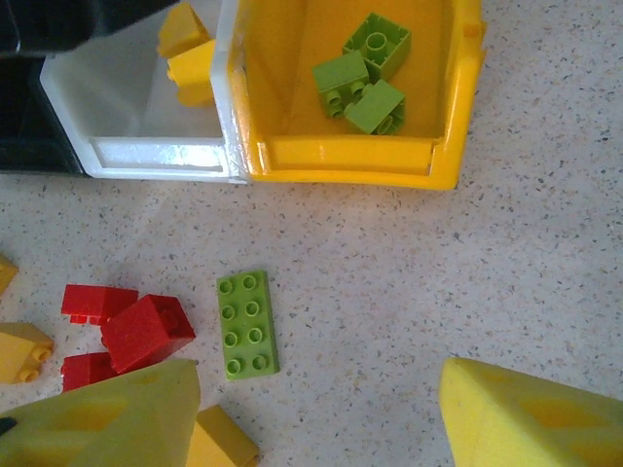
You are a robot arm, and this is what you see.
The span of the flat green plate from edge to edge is 3.3 centimeters.
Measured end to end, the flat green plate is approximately 6.3 centimeters.
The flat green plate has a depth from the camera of 23.2 centimeters.
